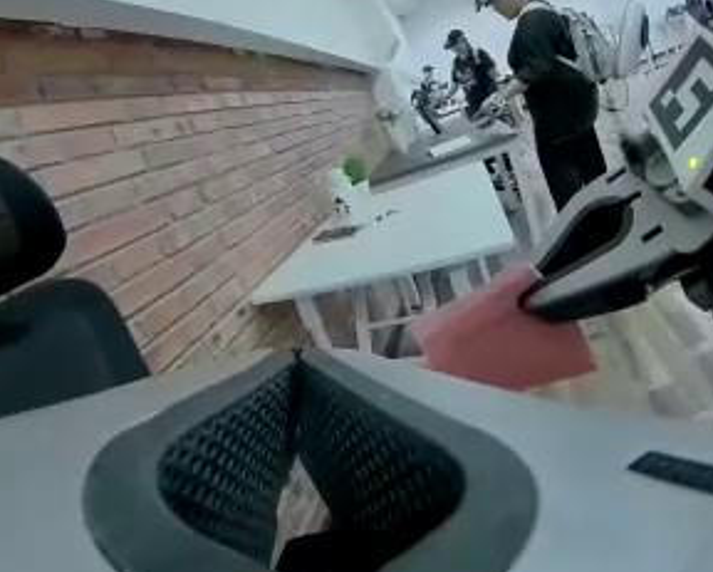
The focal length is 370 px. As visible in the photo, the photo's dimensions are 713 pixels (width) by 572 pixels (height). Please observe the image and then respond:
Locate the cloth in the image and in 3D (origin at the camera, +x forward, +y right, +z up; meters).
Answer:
(506, 340), at (0.269, 0.105, -0.041)

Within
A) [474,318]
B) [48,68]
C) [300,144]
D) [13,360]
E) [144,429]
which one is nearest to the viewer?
[144,429]

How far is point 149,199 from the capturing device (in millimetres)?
735

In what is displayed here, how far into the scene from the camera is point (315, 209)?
147.9 centimetres

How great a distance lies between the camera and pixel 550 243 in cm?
26.5

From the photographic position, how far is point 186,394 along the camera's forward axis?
0.084 metres

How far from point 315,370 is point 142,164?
82.5cm

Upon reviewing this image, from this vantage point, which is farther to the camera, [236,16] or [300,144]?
[300,144]

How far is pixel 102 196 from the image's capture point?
62.6cm

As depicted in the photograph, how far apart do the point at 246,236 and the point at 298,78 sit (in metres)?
1.049

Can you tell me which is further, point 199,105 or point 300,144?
point 300,144

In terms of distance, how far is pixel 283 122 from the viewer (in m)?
1.381

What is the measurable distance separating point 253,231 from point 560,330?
0.953 m

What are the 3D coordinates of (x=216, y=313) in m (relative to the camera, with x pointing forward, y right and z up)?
(0.886, -0.334, -0.077)

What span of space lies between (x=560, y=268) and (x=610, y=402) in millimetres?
1252

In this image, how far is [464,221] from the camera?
97.0cm

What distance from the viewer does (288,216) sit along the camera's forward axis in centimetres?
127.5

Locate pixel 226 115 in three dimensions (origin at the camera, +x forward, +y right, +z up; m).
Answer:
(1.039, -0.411, 0.529)
